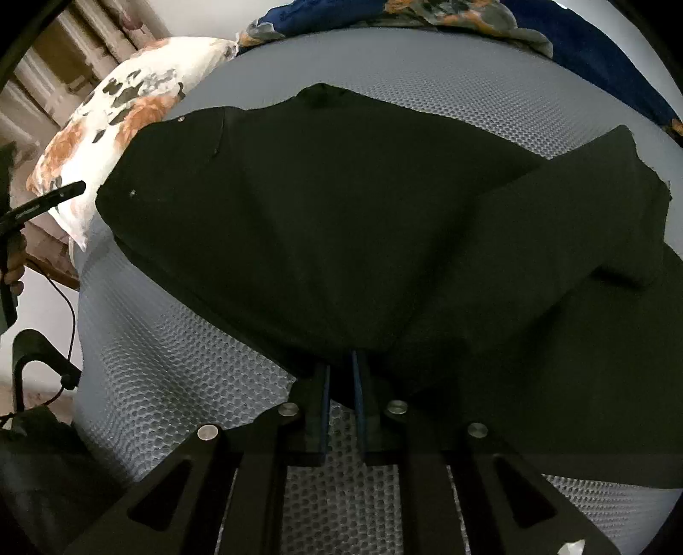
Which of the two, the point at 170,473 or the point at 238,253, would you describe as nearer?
the point at 170,473

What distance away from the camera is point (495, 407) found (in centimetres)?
10.2

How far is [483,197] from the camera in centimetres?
12.8

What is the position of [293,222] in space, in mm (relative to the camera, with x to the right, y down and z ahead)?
(-28, -40, 153)

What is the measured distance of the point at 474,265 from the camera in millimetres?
119

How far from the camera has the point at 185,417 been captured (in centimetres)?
12.7

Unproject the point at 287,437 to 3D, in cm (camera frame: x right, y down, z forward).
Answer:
(-1.6, 4.5, 6.9)

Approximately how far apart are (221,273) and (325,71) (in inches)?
11.54

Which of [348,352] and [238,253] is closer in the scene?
[348,352]

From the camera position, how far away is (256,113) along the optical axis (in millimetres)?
209

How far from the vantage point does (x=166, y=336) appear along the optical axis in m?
0.169

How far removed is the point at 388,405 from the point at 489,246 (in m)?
0.093

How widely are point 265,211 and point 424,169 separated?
104 mm

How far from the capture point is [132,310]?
0.625ft

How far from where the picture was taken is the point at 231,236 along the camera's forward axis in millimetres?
168

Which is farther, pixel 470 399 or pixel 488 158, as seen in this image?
pixel 488 158

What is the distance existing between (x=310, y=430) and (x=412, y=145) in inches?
6.62

